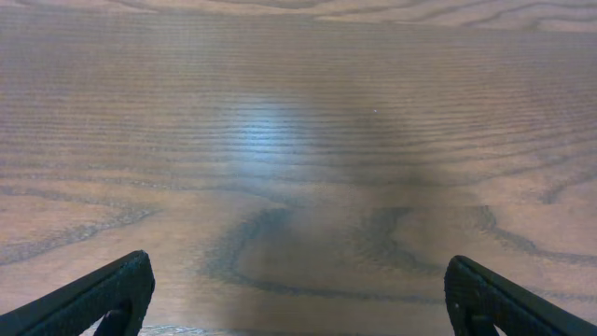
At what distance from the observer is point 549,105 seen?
0.805 ft

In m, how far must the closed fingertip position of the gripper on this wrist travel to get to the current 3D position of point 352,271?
0.090

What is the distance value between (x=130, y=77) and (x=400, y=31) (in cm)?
22.9

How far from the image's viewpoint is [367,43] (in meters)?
0.260

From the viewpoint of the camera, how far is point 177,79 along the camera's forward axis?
0.740ft

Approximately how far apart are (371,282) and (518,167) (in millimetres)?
141

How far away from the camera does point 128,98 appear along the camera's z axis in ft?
0.705

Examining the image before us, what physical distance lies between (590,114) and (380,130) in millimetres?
181

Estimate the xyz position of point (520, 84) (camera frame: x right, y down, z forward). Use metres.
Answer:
(0.189, -0.069, 0.253)

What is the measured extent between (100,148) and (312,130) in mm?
141

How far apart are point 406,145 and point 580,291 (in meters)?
0.133

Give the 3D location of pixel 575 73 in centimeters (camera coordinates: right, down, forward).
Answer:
(24.6, -8.2, 26.4)

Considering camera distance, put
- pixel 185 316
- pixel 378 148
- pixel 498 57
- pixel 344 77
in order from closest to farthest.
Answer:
pixel 185 316, pixel 378 148, pixel 344 77, pixel 498 57

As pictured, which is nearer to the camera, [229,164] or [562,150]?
[229,164]

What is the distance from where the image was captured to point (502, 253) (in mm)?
186

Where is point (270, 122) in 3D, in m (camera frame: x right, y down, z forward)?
(-0.018, -0.031, 0.215)

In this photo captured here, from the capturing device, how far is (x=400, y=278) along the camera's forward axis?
0.573ft

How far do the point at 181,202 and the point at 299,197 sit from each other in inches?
2.86

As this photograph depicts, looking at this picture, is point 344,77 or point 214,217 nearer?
point 214,217

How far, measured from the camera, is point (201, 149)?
20.1cm

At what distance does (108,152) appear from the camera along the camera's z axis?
0.195m

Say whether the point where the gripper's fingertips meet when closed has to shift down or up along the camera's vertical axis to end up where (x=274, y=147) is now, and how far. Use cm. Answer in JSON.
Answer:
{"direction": "up", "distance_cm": 4.8}

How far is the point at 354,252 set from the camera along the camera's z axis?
0.587 feet

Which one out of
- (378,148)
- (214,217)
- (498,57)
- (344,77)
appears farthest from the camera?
(498,57)

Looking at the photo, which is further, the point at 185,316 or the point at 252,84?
the point at 252,84

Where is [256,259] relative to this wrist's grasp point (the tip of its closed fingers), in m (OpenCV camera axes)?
(-0.022, 0.018, 0.078)

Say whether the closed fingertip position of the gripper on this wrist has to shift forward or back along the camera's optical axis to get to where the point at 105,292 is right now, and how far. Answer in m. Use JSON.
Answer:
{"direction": "back", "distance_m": 0.022}
